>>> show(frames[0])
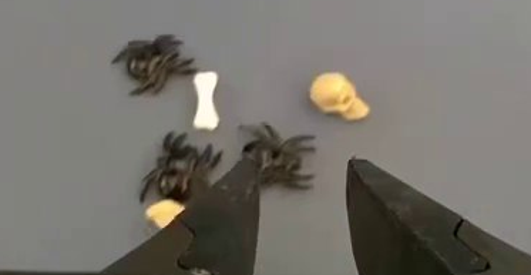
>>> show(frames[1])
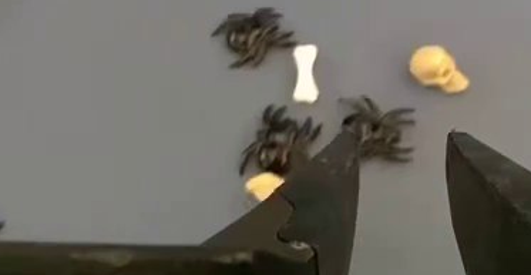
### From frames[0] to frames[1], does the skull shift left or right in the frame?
right

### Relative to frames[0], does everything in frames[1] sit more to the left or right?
right

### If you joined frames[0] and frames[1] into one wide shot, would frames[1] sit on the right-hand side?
no

